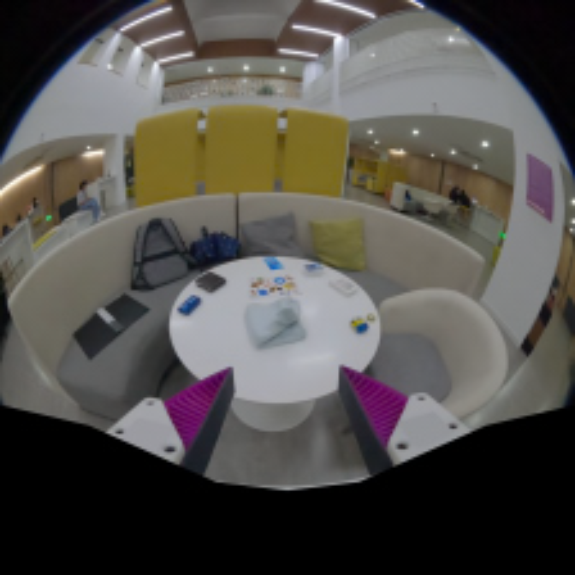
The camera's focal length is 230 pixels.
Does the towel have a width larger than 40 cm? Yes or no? no
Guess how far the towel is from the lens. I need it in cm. about 74.8 cm
